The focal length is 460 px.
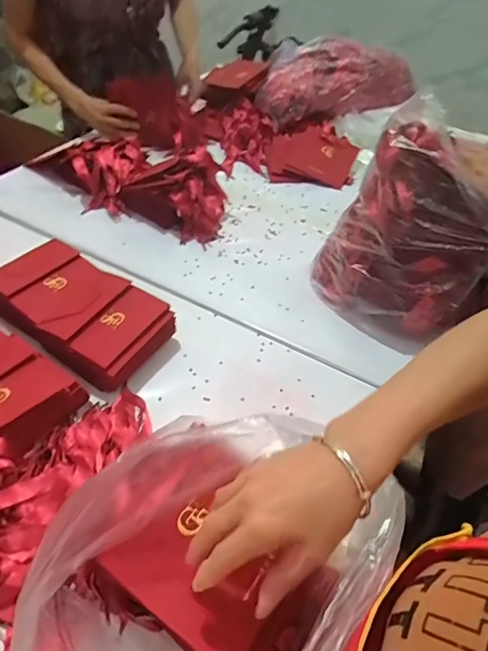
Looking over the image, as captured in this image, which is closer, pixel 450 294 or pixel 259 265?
pixel 450 294

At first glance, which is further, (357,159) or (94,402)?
(357,159)

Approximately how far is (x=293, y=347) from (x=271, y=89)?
790mm

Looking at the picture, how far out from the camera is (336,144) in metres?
1.128

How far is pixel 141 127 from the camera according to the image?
46.65 inches

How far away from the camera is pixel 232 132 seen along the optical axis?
1171 mm

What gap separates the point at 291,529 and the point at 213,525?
0.187ft

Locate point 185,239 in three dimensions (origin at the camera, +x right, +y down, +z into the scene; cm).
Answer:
(-11.4, -17.0, 91.1)

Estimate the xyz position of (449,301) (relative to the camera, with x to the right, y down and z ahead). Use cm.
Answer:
(30.4, -3.5, 67.6)

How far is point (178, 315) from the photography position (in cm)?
78.4

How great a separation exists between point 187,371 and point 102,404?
13.3 cm

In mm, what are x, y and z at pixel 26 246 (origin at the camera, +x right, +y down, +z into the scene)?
(-421, -152, 897)

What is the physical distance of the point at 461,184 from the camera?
60.8cm

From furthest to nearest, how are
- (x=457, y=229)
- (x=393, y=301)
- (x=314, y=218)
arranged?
(x=314, y=218) → (x=393, y=301) → (x=457, y=229)

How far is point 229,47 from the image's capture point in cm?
246.7

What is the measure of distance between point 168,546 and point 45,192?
2.876ft

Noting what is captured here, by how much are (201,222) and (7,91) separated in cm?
128.2

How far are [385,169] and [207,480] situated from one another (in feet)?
1.626

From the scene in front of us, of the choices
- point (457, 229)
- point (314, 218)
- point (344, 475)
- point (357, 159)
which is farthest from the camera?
point (357, 159)

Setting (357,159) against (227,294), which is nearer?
(227,294)

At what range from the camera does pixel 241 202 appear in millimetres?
1014

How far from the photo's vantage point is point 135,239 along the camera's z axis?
0.907 meters

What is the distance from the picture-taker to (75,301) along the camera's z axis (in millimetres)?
698
